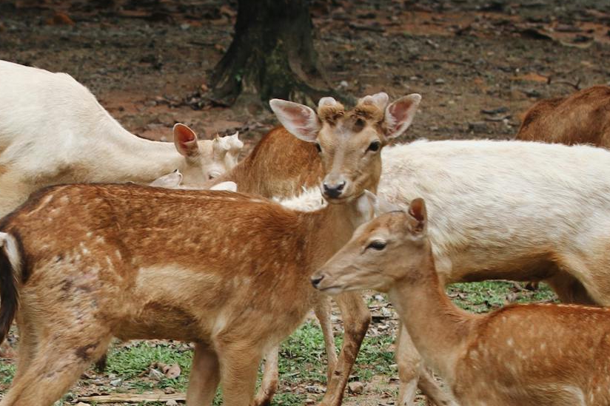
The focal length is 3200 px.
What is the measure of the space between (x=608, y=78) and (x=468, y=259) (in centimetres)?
1599

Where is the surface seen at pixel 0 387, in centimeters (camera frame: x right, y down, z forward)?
(-182, 111, 1910)

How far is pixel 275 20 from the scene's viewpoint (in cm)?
3082

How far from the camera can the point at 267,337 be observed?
14.7 metres

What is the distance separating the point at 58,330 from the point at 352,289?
131 cm

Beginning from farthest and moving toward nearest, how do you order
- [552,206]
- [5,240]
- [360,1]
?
[360,1] > [552,206] > [5,240]

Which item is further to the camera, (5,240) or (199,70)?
(199,70)

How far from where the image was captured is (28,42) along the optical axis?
3377cm

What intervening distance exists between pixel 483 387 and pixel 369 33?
22.8 meters

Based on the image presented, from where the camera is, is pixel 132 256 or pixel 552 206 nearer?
pixel 132 256

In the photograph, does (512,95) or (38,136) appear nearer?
(38,136)

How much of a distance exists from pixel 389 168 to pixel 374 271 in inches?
143

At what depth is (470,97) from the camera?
31.9 m

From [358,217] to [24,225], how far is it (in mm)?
1728

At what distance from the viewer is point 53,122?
20.8 meters

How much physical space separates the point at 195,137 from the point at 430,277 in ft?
22.4

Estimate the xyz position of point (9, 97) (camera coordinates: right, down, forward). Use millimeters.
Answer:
(-1929, -686, 20838)

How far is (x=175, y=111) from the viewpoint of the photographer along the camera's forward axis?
30.2 metres

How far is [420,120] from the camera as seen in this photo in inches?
1201

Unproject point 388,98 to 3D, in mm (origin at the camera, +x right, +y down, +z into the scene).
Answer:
(442, -554, 17032)

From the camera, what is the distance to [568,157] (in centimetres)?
1801

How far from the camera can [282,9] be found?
30.8 m

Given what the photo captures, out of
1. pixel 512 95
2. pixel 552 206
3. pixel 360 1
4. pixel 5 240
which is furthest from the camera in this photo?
pixel 360 1
